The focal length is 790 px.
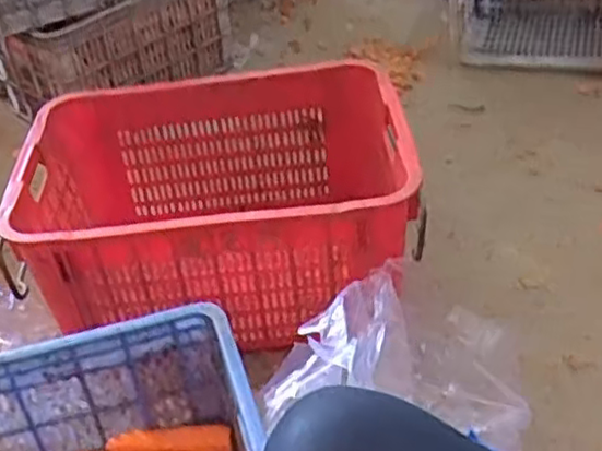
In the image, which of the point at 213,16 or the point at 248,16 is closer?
the point at 213,16

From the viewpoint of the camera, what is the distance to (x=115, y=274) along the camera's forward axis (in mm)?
1140

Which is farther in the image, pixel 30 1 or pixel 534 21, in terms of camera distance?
pixel 534 21

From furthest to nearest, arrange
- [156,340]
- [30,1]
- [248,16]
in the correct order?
[248,16]
[30,1]
[156,340]

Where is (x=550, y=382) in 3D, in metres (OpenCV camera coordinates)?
(0.360, 0.228, 1.171)

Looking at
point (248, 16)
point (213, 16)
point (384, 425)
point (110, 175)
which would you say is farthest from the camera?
point (248, 16)

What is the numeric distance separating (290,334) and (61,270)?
1.214 feet

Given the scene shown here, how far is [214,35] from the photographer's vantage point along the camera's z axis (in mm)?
2255

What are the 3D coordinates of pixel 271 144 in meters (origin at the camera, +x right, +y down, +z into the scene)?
(-0.058, -0.158, 1.543)

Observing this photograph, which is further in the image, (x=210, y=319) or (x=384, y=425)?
(x=210, y=319)

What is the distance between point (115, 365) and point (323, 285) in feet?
1.132

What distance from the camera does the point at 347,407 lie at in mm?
536

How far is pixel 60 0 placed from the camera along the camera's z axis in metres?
1.864

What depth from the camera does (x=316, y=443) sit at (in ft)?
1.690

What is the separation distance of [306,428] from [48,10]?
159.1cm

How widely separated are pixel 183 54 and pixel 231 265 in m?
1.176

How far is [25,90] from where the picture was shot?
2.003 m

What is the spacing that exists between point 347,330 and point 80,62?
1250 mm

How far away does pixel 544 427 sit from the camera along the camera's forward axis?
1.114m

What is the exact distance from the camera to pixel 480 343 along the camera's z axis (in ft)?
3.745

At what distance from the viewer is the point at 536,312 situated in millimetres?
1301

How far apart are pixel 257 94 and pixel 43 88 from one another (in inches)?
29.08

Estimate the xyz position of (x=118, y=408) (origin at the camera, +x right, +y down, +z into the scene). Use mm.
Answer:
(-238, 239, 1026)
